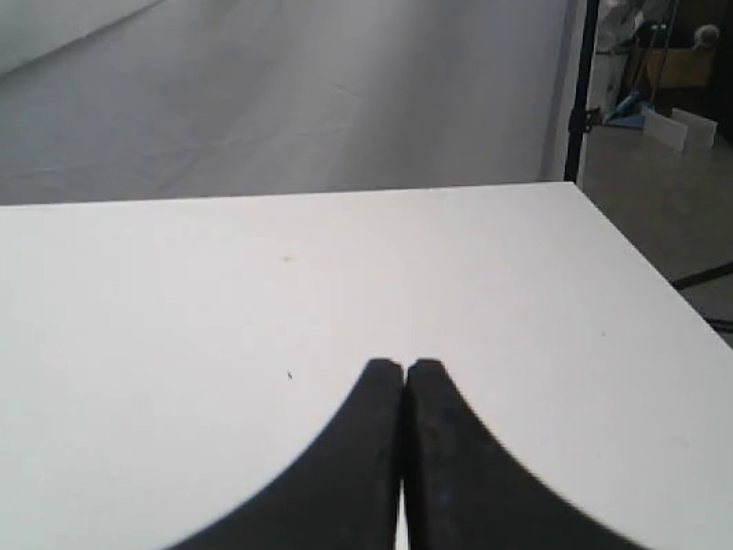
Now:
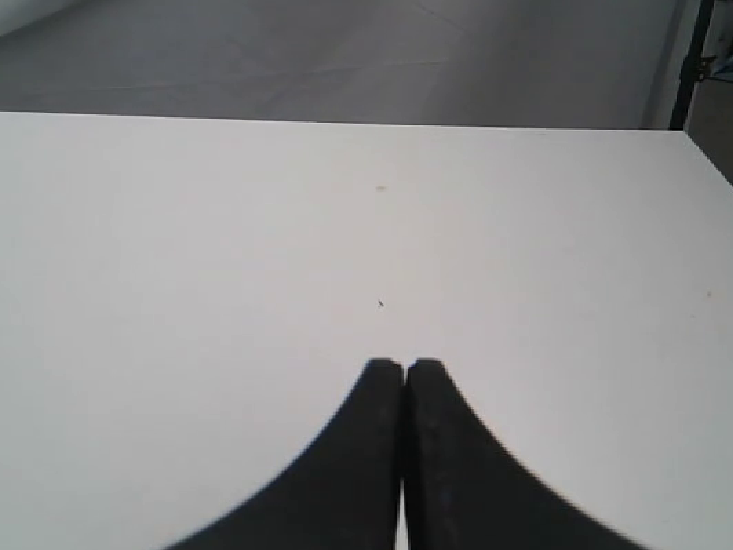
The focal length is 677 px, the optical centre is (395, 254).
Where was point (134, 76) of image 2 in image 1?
[31, 162]
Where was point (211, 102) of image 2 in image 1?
[115, 182]
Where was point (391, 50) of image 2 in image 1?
[296, 119]
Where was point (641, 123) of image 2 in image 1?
[537, 174]
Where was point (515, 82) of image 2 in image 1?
[419, 142]
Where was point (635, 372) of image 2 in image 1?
[542, 419]
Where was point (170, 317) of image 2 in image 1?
[69, 414]
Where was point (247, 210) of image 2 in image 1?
[150, 293]
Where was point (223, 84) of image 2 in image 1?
[127, 163]
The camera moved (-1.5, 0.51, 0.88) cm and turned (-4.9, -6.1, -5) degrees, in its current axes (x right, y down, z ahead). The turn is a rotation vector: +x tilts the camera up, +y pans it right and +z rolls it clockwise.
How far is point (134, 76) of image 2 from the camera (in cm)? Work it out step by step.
Same point in image 1: (31, 162)
Lens distortion: small
With the camera's turn undone = (31, 162) rotated by (4.9, 6.1, 5) degrees = (125, 81)
Shift in x = 125 − 134 = -9 px, too small to triangulate
Estimated depth ≈ 112.3 cm
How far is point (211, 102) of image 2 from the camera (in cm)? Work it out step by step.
Same point in image 1: (115, 182)
Lens distortion: small
With the camera's turn undone = (115, 182) rotated by (4.9, 6.1, 5) degrees = (202, 106)
Shift in x = 202 − 211 = -9 px, too small to triangulate
Estimated depth ≈ 115.9 cm
